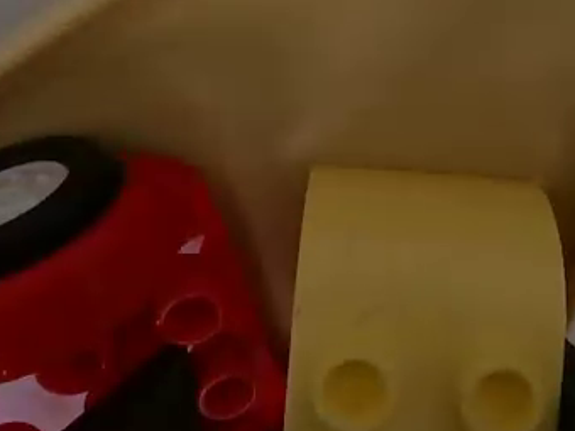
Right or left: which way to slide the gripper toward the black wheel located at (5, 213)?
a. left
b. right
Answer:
a.
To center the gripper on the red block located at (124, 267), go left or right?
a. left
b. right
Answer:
a.
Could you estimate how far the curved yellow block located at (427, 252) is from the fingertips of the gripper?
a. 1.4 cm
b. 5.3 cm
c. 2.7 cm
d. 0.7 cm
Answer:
c.
